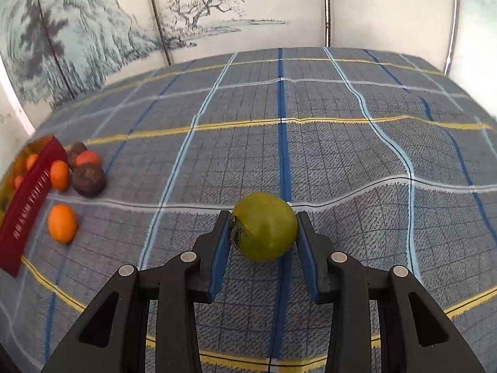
> Of the statements the brown round fruit located at (88, 177) is nearer or the green fruit located at (264, 223) is nearer, regarding closeness to the lens, which one is an error?
the brown round fruit is nearer
> Suppose someone pokes the brown round fruit located at (88, 177) so it slides right in the picture; does it go away from the centre or toward the centre of the frame?
toward the centre
> Would the brown round fruit located at (88, 177) need a longer hook than the green fruit located at (264, 223) to pull it in to the camera?
yes
> Would sliding the green fruit located at (264, 223) a little leftward in the image bring it nearer to the brown round fruit located at (88, 177)?
yes
